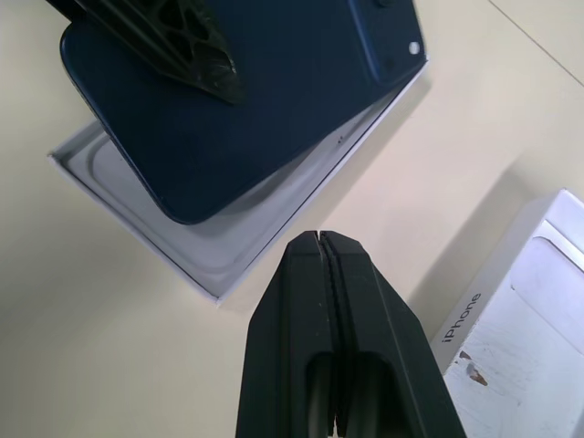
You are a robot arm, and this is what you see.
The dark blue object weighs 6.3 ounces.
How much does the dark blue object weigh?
6.3 ounces
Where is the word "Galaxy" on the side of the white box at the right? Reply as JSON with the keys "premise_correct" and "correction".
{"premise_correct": false, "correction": "The word on the side of the box is iPhone, not Galaxy."}
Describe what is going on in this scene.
A dark gripper has hold of a dark blue phone, which is tilted over an open, pale rectangular box. Another white box, with iPhone printed on its side, sits at the right on a light-coloured surface.
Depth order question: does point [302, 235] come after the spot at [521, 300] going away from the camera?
No
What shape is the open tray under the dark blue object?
Rectangular
